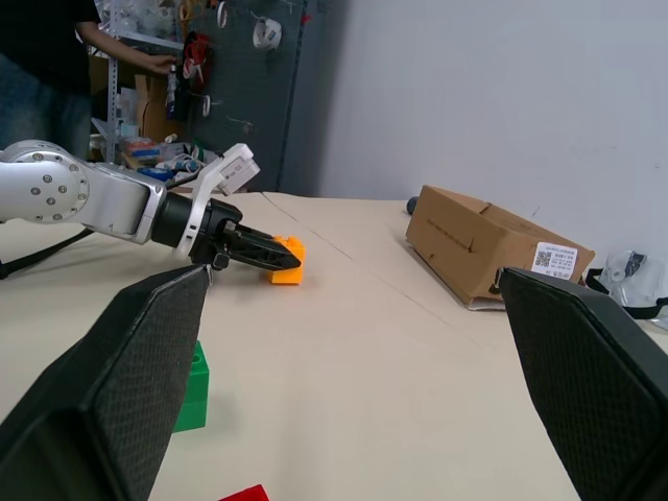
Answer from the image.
The depth of the point at (x=175, y=196) is 36cm.
The range from the camera to the point at (x=597, y=395) is 7cm.
As for the point at (x=108, y=341) and the point at (x=525, y=302), the farther away is the point at (x=525, y=302).
Measured from the camera, the point at (x=432, y=321) is 40cm away.
A string stretched from the point at (x=597, y=395) to the point at (x=108, y=341) would measure 8cm.
